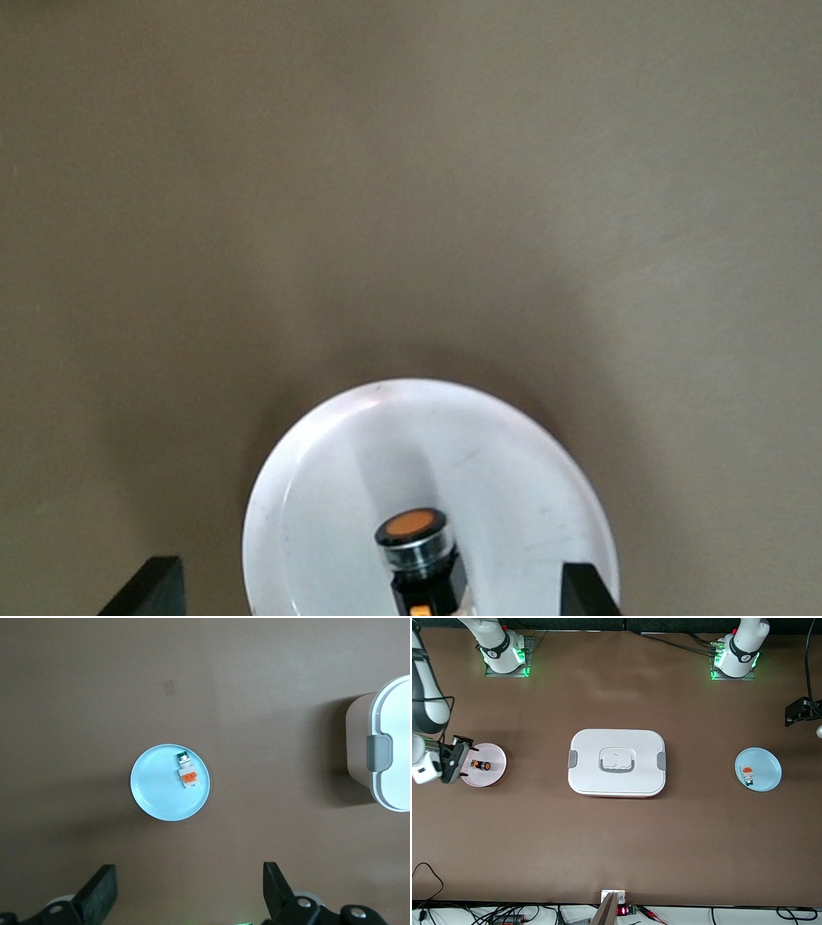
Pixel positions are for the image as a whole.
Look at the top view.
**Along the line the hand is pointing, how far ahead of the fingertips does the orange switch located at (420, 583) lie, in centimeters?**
about 11.9 centimeters

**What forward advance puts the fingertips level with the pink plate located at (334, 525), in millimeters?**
about 164 millimeters

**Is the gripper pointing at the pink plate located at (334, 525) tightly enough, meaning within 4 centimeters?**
no

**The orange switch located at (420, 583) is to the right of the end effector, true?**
yes

